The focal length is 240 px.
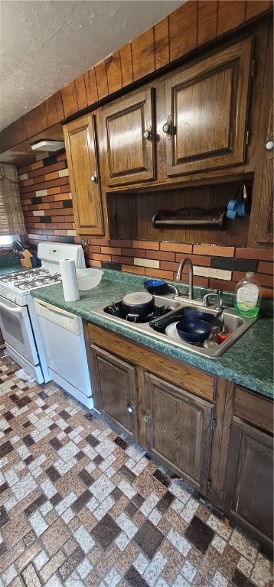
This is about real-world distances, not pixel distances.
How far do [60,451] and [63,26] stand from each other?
2216mm

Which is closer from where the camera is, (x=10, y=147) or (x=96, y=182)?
(x=96, y=182)

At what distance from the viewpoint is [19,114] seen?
1.81m

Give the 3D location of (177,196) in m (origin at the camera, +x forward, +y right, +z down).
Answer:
(1.50, 0.25, -0.61)

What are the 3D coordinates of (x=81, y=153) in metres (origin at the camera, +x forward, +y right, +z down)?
(1.52, -0.35, -0.90)

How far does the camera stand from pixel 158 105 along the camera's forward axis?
1103mm

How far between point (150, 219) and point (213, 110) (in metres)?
0.80

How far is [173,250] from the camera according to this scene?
1559 millimetres

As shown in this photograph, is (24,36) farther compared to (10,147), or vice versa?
(10,147)

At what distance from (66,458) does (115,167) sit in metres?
1.78

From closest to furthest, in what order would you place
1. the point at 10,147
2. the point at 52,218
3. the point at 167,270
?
the point at 167,270 < the point at 10,147 < the point at 52,218

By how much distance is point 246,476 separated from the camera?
927 mm

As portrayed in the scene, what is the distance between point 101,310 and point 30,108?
160cm

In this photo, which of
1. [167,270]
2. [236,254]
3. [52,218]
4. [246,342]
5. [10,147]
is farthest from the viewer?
[52,218]

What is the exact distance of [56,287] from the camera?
1854 millimetres

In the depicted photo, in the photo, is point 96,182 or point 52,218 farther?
point 52,218

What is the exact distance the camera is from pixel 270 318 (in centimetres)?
118

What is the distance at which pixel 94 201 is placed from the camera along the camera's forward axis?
5.08ft

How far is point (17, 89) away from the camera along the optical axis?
4.79 ft

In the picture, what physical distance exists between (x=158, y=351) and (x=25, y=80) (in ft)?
5.59

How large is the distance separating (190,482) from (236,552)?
291 millimetres

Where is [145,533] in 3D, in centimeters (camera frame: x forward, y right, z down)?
(111, 4, 113)

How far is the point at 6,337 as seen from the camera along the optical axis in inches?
95.2
